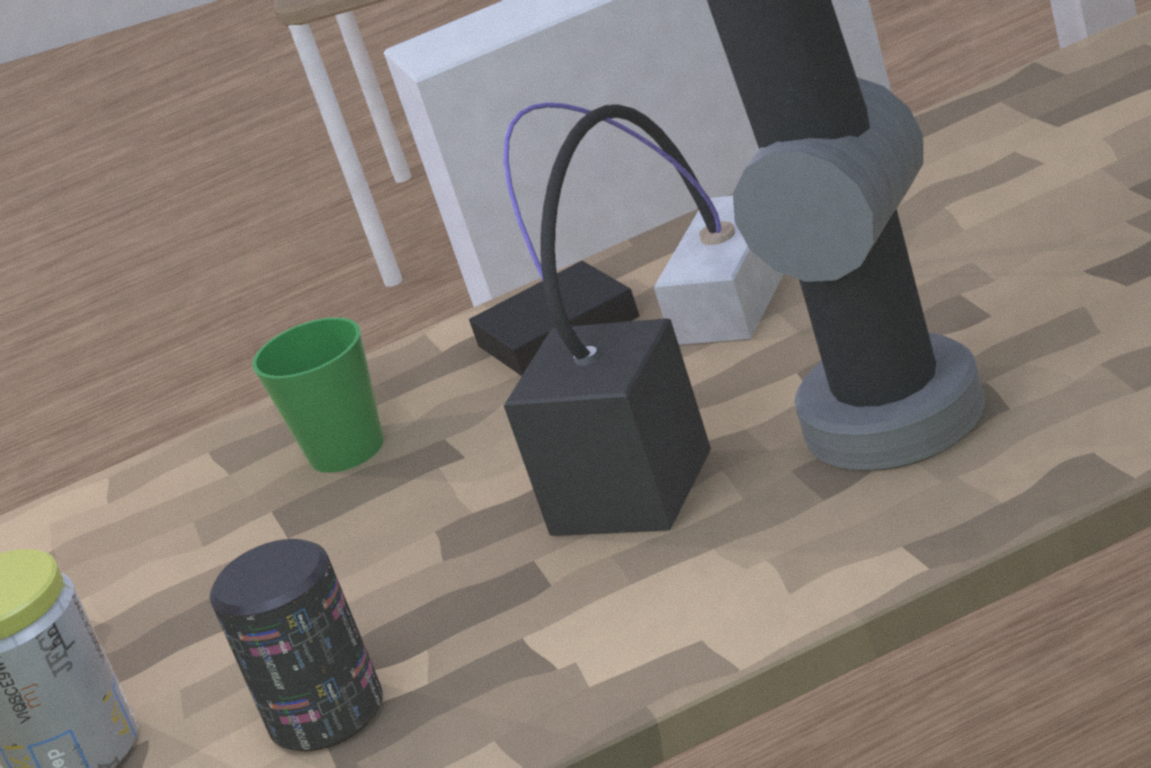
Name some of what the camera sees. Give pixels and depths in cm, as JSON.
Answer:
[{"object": "cup", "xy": [324, 391], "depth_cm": 174.9}, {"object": "box", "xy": [531, 319], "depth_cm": 185.1}]

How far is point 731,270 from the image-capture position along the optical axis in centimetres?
176.6

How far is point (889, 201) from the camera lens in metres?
1.51

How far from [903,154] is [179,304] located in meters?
2.53

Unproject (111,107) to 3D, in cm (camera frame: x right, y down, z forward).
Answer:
(-89.4, -53.2, 481.7)

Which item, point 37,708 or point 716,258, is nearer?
point 37,708

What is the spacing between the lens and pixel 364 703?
1.50 metres

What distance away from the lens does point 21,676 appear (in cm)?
148.9

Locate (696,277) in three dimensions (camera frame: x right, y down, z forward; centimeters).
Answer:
(8.6, -7.5, 177.2)

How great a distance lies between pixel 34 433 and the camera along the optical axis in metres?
3.67

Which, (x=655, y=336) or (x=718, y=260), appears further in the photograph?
(x=718, y=260)

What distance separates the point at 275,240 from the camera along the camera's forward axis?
4028 mm

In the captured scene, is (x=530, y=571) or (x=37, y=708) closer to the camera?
(x=37, y=708)

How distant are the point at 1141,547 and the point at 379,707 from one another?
1344 mm

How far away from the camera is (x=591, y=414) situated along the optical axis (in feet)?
5.13

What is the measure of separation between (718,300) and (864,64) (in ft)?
4.53

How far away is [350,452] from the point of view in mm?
1783

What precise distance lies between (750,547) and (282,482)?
1.330 feet
